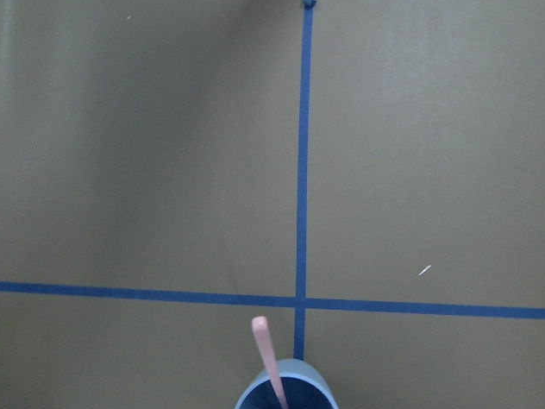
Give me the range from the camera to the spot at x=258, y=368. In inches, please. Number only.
15.2
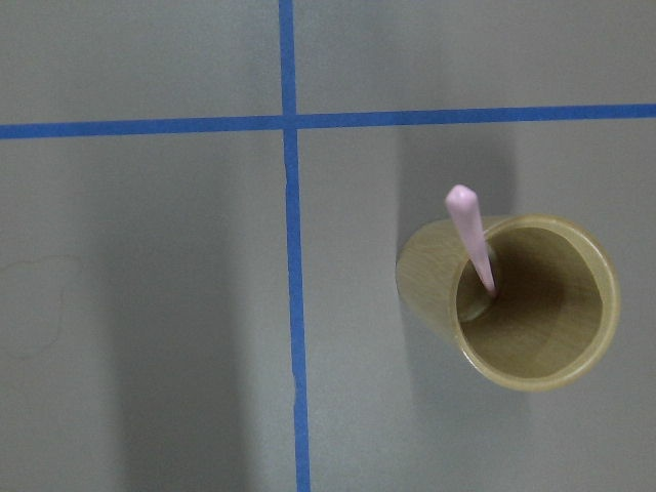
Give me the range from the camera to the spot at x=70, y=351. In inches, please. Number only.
13.3
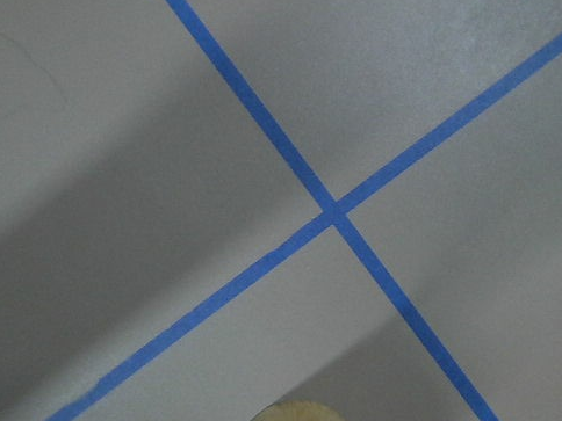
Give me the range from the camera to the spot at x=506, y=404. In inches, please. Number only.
13.4
